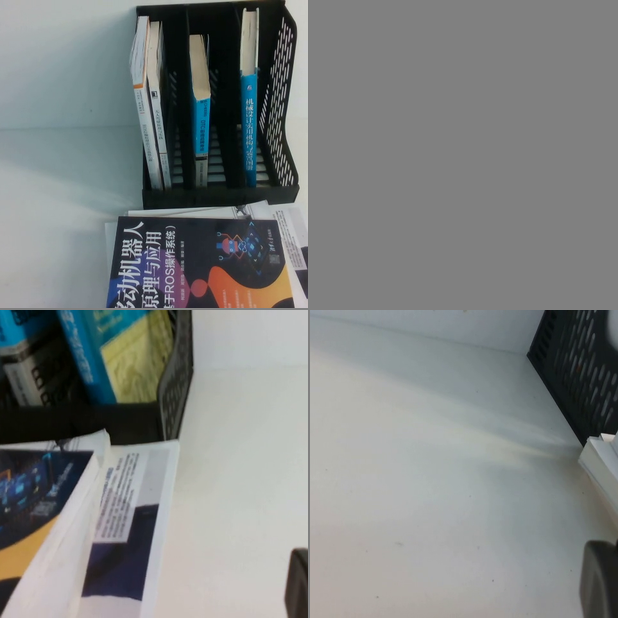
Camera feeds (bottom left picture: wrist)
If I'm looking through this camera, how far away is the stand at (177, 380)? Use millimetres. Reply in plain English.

Seen from the camera, the stand at (177, 380) lies at a depth of 425 mm.

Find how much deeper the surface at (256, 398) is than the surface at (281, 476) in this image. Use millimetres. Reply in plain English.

The surface at (256, 398) is more remote from the camera than the surface at (281, 476) by 122 mm.

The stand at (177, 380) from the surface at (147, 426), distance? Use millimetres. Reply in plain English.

The distance of the stand at (177, 380) from the surface at (147, 426) is about 102 mm.

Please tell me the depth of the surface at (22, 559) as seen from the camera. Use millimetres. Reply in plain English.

Along the camera's viewing axis, the surface at (22, 559) is 232 mm out.

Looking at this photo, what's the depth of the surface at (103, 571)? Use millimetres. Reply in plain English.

The surface at (103, 571) appears at a camera distance of 255 mm.

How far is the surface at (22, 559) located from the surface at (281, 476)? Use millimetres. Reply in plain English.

The real-world distance between the surface at (22, 559) and the surface at (281, 476) is approximately 241 mm.

